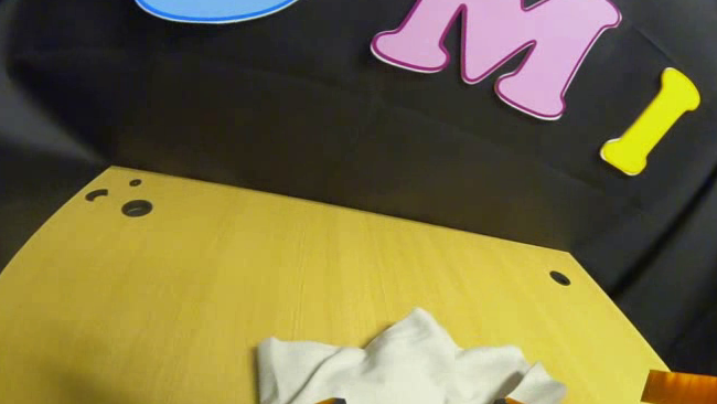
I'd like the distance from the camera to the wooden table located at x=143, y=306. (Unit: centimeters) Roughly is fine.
It's 33 cm away.
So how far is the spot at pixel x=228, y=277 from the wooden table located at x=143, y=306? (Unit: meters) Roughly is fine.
Straight line: 0.12 m.
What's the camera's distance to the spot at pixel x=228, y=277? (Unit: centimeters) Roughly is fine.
Approximately 42 cm.
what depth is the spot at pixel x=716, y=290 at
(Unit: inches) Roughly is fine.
Estimated at 20 in.
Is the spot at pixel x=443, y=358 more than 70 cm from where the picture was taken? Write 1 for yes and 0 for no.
0
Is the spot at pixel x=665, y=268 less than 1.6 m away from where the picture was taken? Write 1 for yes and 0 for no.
1
